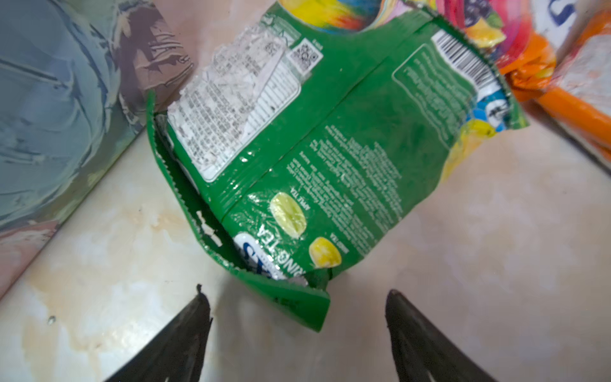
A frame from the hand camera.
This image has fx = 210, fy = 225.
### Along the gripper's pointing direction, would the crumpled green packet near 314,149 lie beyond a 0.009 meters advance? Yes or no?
yes

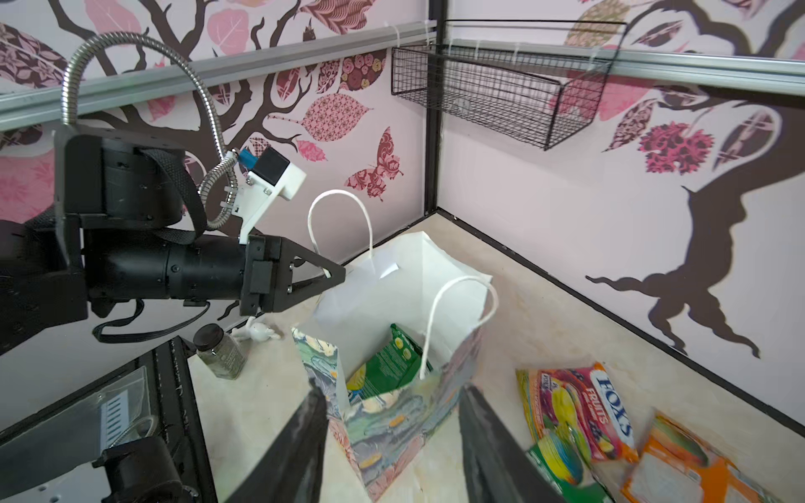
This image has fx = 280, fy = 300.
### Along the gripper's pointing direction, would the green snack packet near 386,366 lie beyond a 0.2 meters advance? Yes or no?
yes

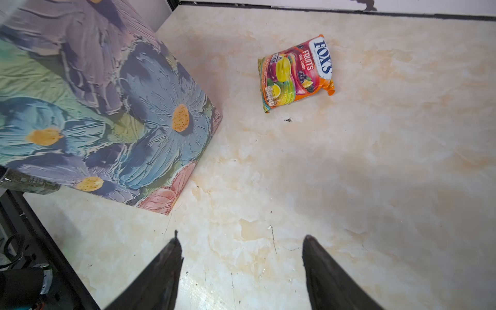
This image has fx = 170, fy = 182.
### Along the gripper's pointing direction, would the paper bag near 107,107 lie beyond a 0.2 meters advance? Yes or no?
no

